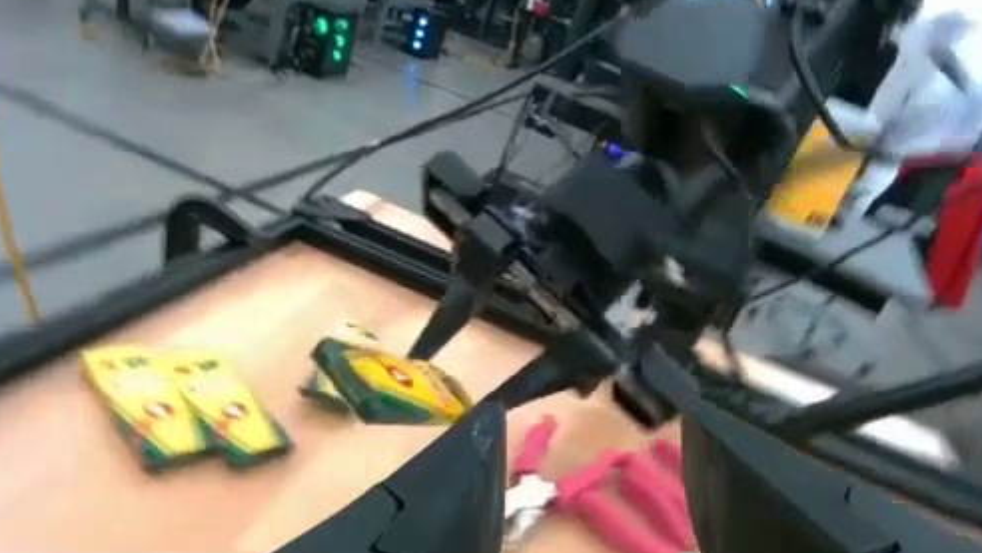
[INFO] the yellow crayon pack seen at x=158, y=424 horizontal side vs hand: left
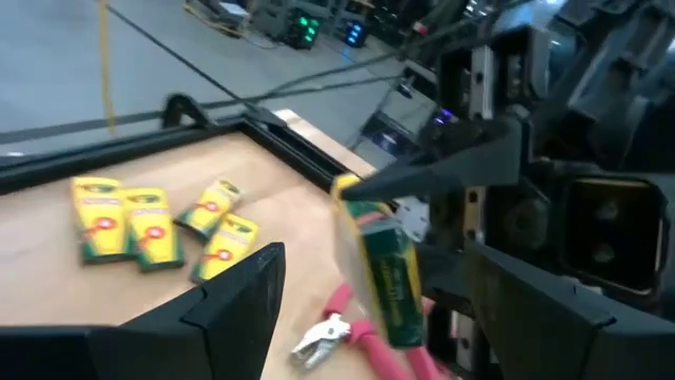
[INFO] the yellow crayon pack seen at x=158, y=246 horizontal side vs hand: left
